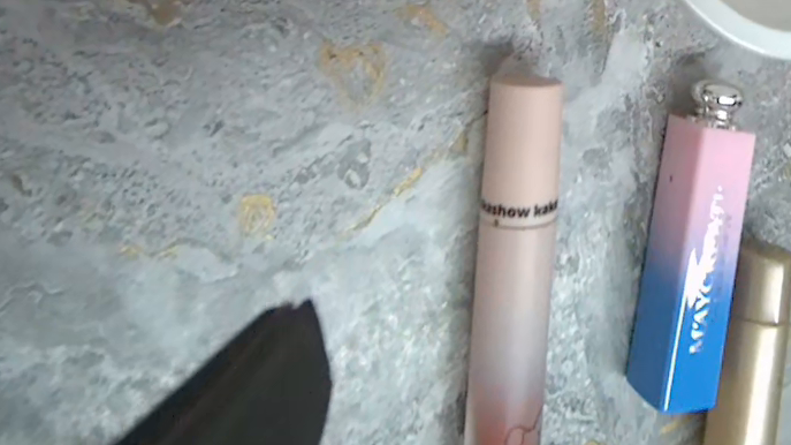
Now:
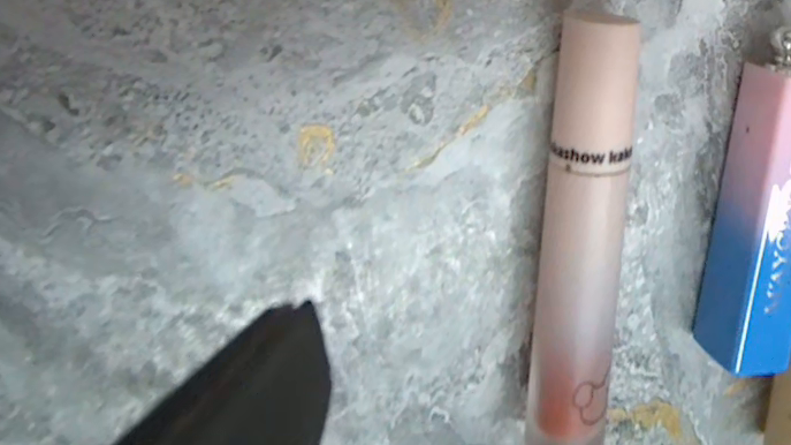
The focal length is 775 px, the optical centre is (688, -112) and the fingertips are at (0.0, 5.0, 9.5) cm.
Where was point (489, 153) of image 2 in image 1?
[423, 212]
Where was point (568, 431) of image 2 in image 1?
out of view
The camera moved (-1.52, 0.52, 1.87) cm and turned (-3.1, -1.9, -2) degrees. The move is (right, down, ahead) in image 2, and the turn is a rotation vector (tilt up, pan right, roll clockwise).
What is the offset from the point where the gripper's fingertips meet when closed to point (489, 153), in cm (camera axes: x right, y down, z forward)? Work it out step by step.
Match in image 1: (423, 212)
Lens distortion: small
With the camera's turn undone = (423, 212) rotated by (3.1, 1.9, 2) degrees = (446, 152)
Shift in x = 446 - 489 = -43 px
Pixels from centre = 446 - 688 = -242 px
Depth = (focal length · move right - pixels from centre · move ahead) / shift = (775 · (-1.52) - (-242) · 1.87) / (-43) = (-1178 - (-452.54)) / (-43) = -725.46 / (-43) = 16.9 cm
Right of the camera ≈ -4.3 cm
Down from the camera ≈ 5.4 cm
Offset = (right, down, depth) - fingertips = (-4.3, 5.4, 16.9) - (0.0, 5.0, 9.5) = (-4.3, 0.4, 7.4) cm
Between the fingers? no
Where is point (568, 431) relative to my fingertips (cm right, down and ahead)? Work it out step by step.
Match in image 1: out of view, so can't triangulate
Depth by eye ≈ 16.8 cm
Right of the camera ≈ -2.6 cm
Down from the camera ≈ 11.0 cm
Offset = (right, down, depth) - fingertips = (-2.6, 11.0, 16.8) - (0.0, 5.0, 9.5) = (-2.6, 6.0, 7.3) cm
Between the fingers? no
